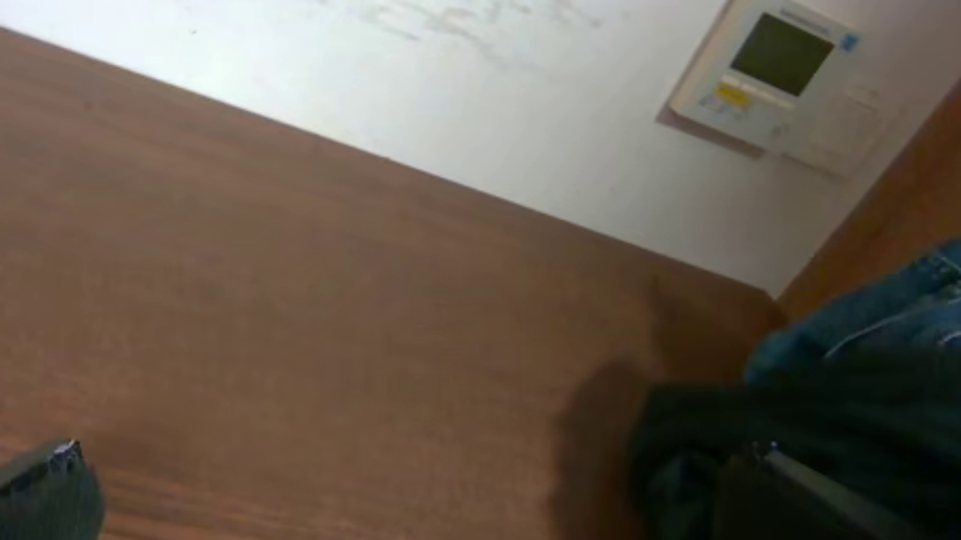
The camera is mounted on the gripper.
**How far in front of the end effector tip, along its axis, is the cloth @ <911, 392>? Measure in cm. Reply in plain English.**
In the pointing direction, the distance still to close between the jaws and the cloth @ <911, 392> is 16.3 centimetres.

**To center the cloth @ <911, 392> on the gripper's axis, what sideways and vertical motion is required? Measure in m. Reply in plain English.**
In the end effector's frame, pointing the fingers straight at the cloth @ <911, 392> calls for a shift of 0.215 metres to the right and 0.111 metres down.

